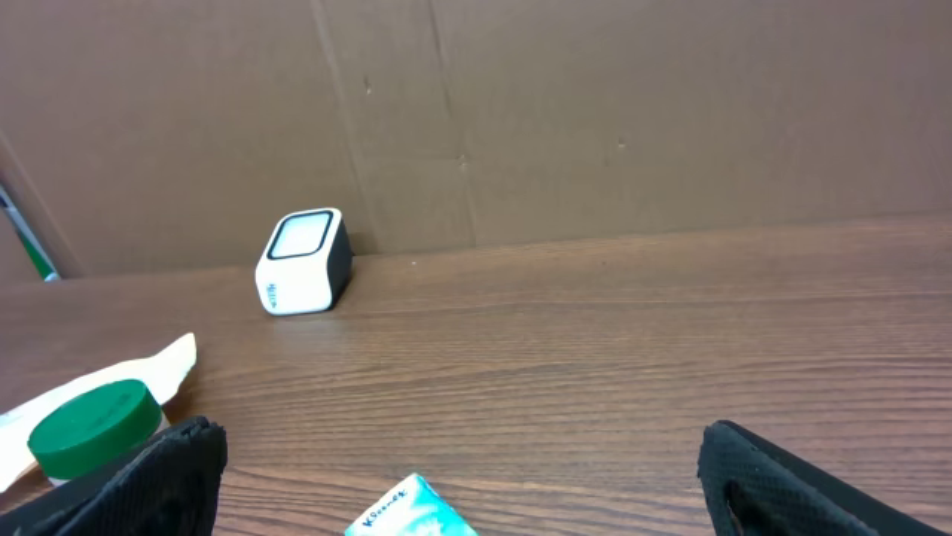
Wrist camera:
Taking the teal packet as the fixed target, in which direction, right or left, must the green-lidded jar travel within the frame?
right
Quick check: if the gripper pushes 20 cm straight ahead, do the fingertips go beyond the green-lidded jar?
yes
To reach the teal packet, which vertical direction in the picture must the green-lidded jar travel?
down
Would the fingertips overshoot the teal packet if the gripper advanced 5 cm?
no
